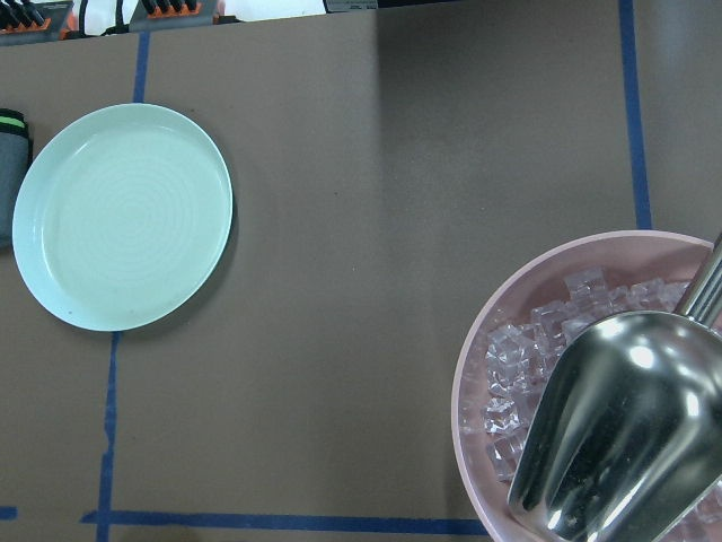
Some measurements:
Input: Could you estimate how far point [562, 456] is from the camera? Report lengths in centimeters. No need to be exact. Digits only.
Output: 28
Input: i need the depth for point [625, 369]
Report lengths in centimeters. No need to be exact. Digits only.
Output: 27
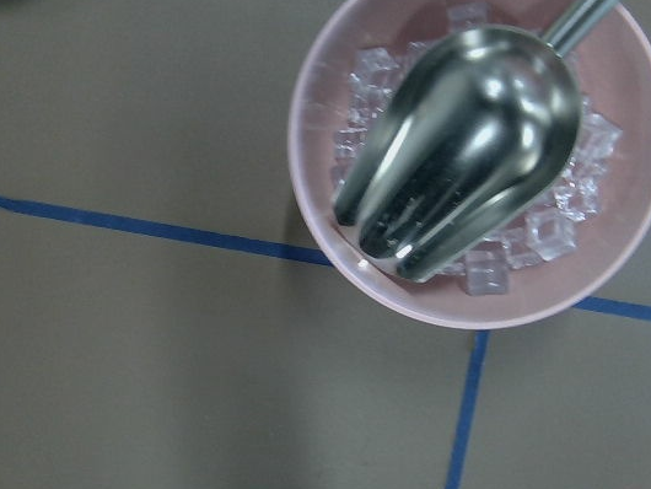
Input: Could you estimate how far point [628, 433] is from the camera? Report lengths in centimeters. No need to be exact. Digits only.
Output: 39
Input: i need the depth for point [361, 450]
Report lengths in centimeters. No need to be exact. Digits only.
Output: 40
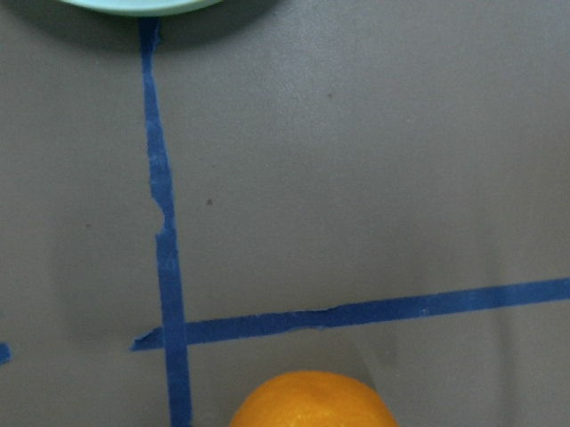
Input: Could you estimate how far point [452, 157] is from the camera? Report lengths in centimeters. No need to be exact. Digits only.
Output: 19
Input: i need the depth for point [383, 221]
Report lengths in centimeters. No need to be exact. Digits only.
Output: 19
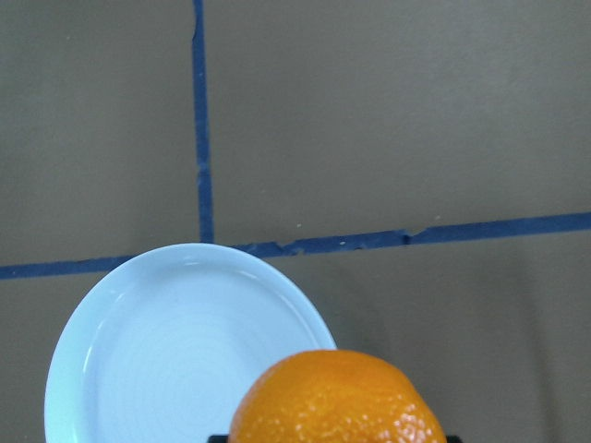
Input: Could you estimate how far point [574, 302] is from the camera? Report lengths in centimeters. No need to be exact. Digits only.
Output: 23
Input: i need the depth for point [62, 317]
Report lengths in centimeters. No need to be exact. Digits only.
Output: 29
